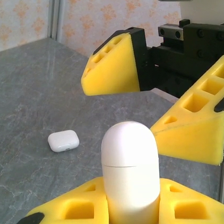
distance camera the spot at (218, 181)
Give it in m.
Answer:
0.478 m from the camera.
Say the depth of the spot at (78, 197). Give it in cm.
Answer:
I'd estimate 7.1 cm.
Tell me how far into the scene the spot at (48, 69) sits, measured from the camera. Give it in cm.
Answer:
About 64.1 cm.
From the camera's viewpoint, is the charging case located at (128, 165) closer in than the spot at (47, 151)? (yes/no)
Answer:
yes
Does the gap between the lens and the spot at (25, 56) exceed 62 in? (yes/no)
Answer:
no
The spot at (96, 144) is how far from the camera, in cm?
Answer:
That's 47.3 cm.
